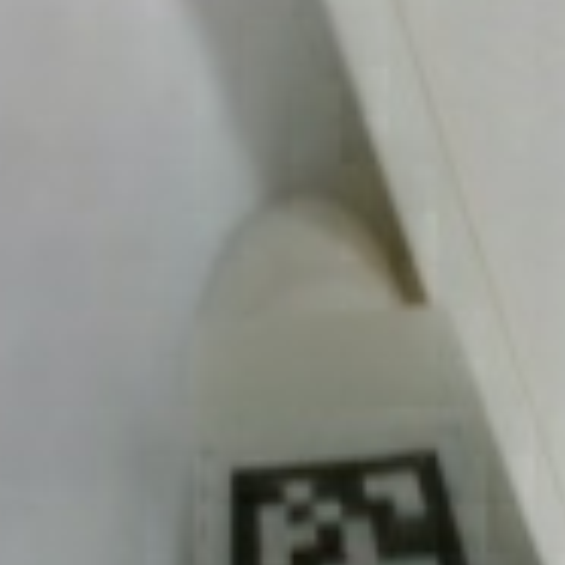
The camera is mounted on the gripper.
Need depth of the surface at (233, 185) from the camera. The camera sees the surface at (233, 185) at a depth of 5 inches.
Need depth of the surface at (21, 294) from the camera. The camera sees the surface at (21, 294) at a depth of 5 inches.
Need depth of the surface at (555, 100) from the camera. The camera sees the surface at (555, 100) at a depth of 4 inches.
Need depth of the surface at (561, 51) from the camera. The camera sees the surface at (561, 51) at a depth of 4 inches.
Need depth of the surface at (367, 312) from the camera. The camera sees the surface at (367, 312) at a depth of 5 inches.
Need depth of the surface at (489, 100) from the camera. The camera sees the surface at (489, 100) at a depth of 4 inches.
